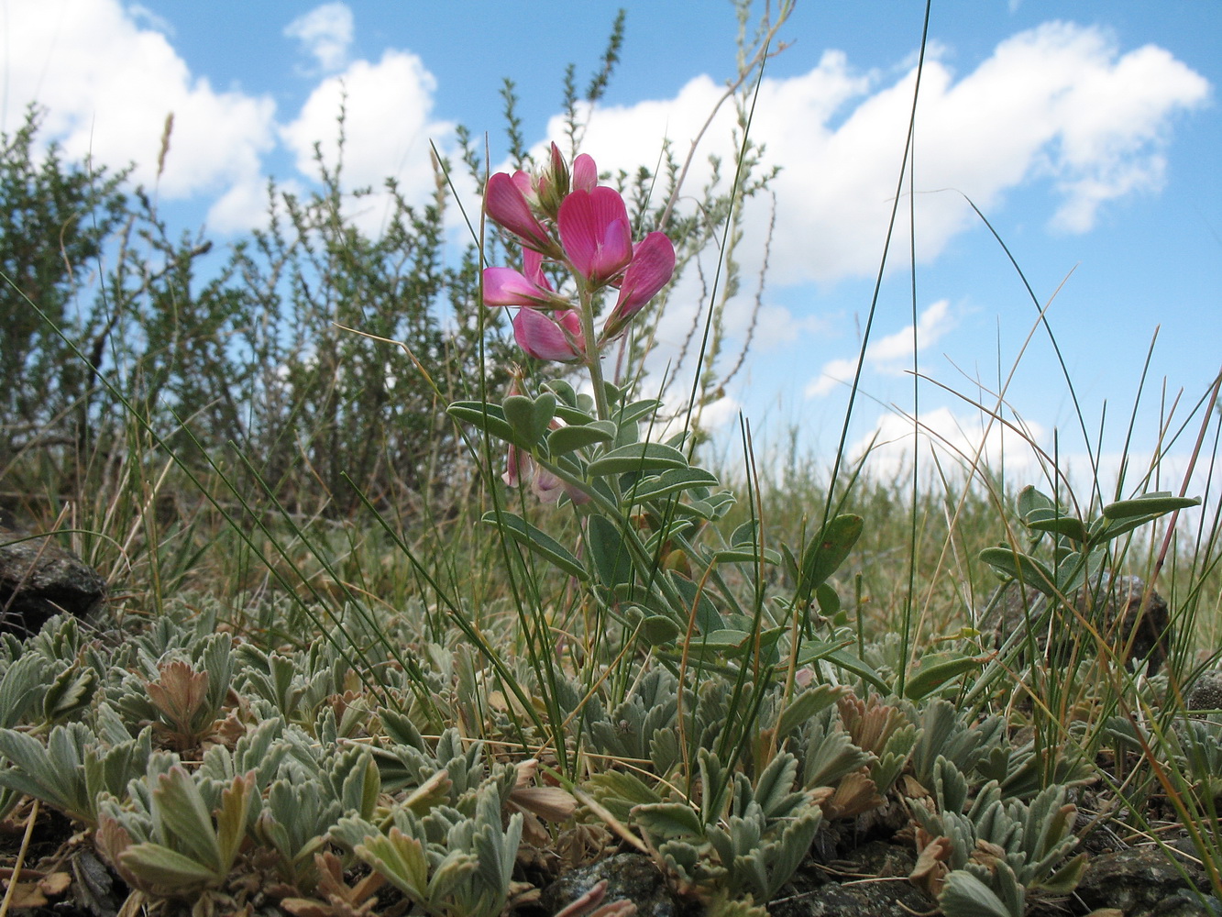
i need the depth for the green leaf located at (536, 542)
approx. 7.4 in
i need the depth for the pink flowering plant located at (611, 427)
approx. 6.8 in
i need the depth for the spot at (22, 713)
approx. 8.2 in
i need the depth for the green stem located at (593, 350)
approx. 7.1 in
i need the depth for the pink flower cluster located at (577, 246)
approx. 7.0 in
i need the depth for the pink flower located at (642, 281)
approx. 7.1 in
